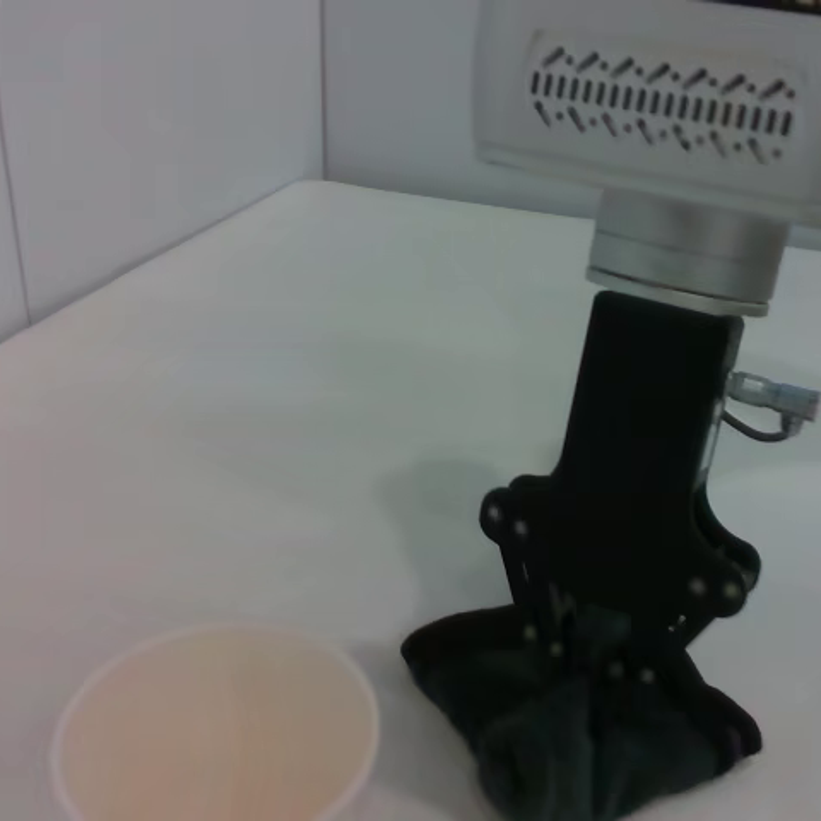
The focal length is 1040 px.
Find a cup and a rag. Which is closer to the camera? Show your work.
Cup: at (214, 746), depth: about 27.0 cm
Rag: at (597, 746), depth: about 32.2 cm
Depths: 27.0 < 32.2
Closer to the camera: cup
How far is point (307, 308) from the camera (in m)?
0.677
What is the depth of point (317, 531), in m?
0.457
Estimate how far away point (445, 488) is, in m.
0.496
